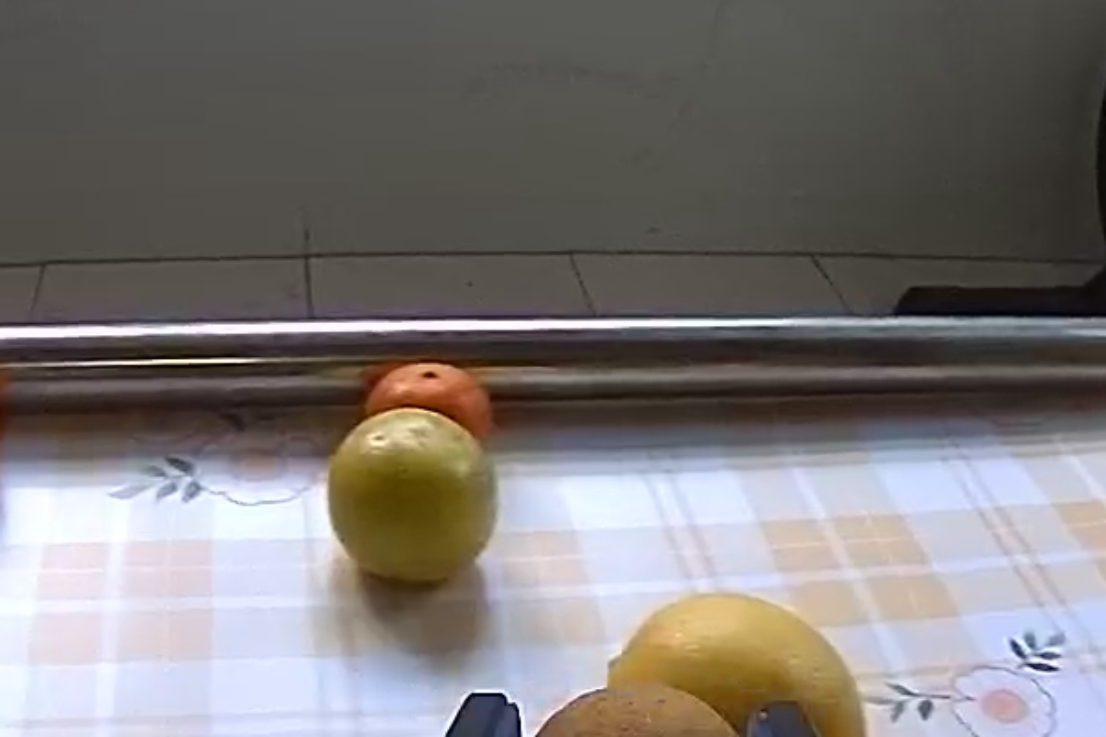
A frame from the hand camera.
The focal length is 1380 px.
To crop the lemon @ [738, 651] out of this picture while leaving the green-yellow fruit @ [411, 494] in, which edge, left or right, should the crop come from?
right
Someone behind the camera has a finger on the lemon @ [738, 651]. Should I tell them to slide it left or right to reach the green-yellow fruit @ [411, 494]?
left
